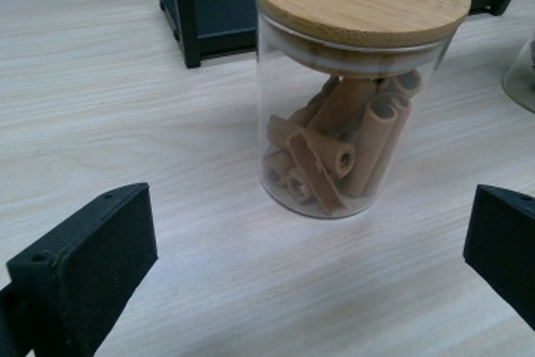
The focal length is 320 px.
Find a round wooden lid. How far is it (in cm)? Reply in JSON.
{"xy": [378, 24], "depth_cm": 8.6}
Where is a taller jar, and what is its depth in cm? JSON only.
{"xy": [349, 54], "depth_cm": 9.0}
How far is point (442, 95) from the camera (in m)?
0.220
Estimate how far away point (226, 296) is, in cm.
12.7
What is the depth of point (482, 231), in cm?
8.2
